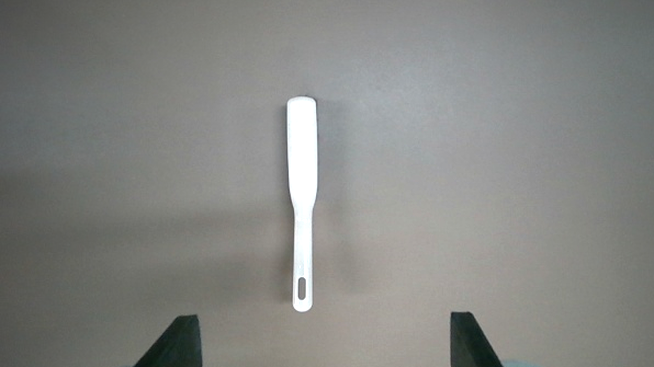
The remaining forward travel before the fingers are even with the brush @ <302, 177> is 40 centimetres.
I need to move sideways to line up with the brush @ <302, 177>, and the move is 5 centimetres to the left.
